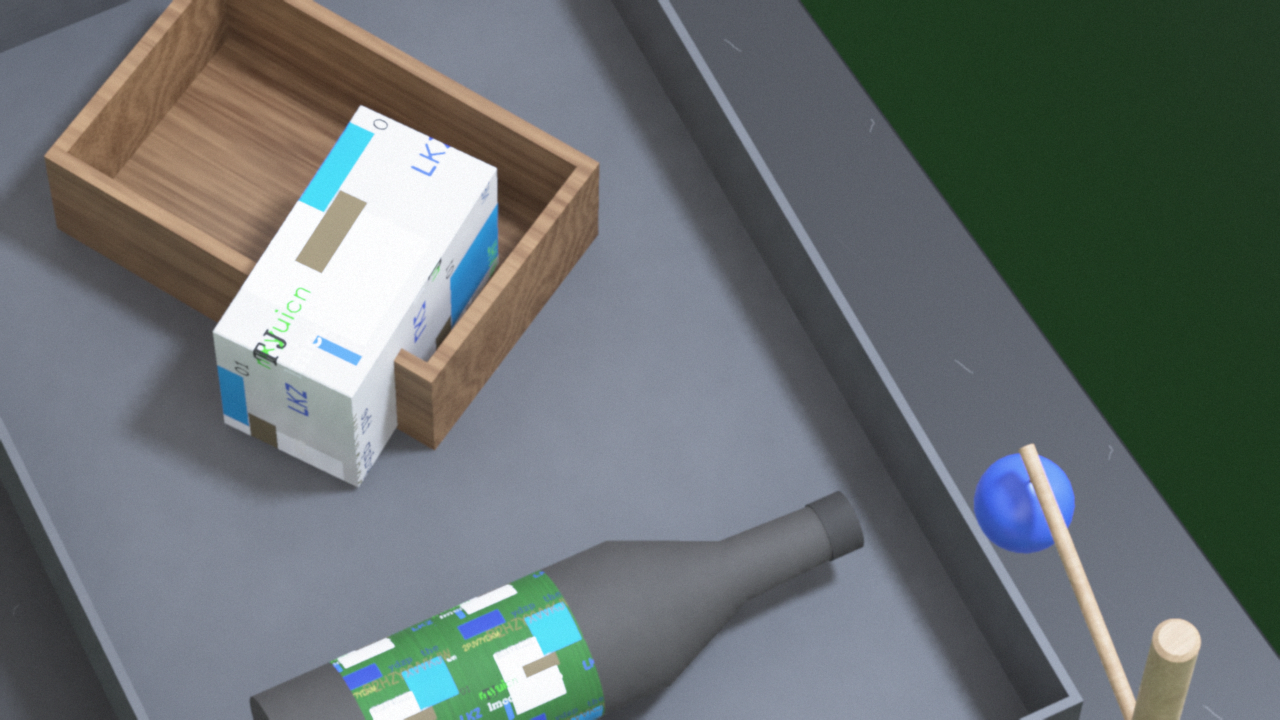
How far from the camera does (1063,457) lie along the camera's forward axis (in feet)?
7.817

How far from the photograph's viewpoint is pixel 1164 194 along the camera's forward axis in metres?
2.776

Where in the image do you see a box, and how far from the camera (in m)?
(356, 293), 2.305 m

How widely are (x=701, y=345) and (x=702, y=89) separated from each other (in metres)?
0.129

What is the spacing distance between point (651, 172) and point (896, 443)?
0.215 m

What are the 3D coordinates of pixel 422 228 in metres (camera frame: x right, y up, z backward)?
(-0.106, 0.064, -2.323)

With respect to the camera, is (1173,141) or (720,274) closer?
(720,274)

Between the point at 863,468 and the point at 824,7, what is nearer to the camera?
the point at 863,468

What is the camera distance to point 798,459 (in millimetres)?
2376

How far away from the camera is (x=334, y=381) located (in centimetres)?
228.1

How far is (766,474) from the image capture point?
7.782 feet

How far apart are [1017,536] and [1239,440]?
984 mm

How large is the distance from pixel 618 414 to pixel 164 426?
226 millimetres

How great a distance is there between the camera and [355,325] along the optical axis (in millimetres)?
2296

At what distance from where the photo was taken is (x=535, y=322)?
241.1cm

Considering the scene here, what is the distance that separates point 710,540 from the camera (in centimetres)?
235.4

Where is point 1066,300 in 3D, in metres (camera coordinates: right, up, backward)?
(0.267, 0.037, -2.999)

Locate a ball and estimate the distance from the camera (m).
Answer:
[1019, 505], 1.884 m

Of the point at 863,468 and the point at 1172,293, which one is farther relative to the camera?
the point at 1172,293
